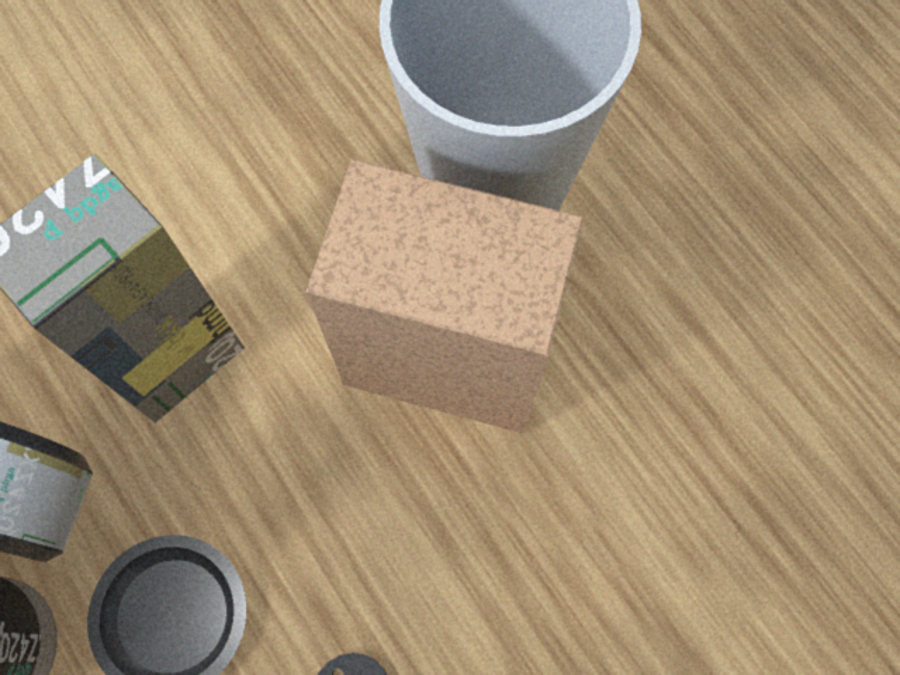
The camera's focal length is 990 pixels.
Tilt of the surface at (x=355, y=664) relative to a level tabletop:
0°
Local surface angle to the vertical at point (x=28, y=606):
1°
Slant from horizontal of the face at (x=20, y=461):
54°
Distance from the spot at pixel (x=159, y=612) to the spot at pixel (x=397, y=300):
15.1 cm
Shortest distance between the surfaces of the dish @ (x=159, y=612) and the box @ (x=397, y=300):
7.2 cm
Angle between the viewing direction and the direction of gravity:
18°
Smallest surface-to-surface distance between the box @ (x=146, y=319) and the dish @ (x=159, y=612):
4.2 cm
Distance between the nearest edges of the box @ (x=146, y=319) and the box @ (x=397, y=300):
4.0 cm
